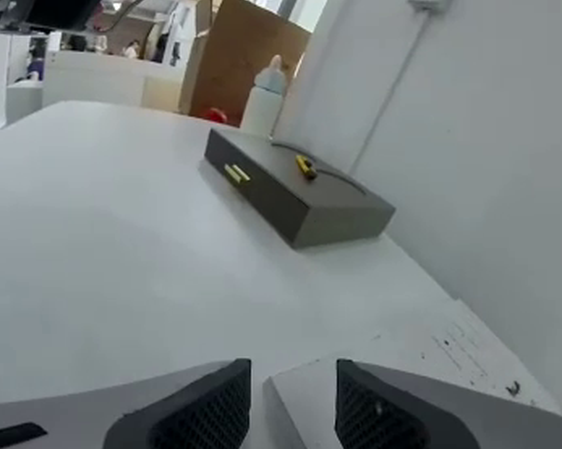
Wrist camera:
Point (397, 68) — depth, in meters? Estimated at 0.477 m.
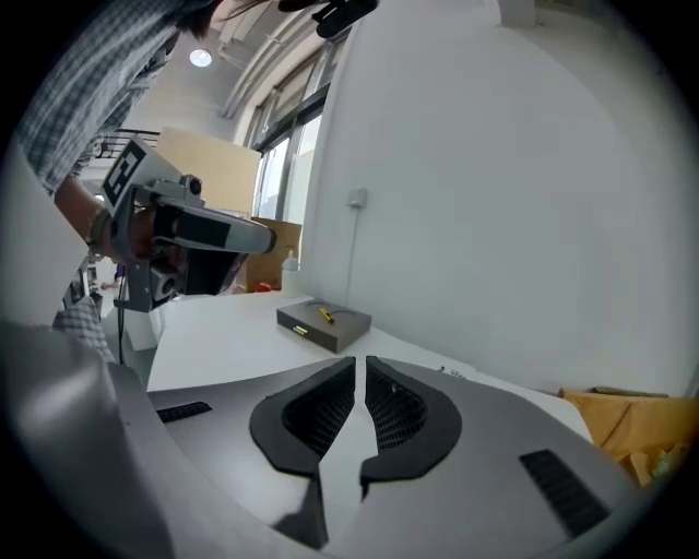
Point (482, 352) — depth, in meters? Estimated at 0.435 m.
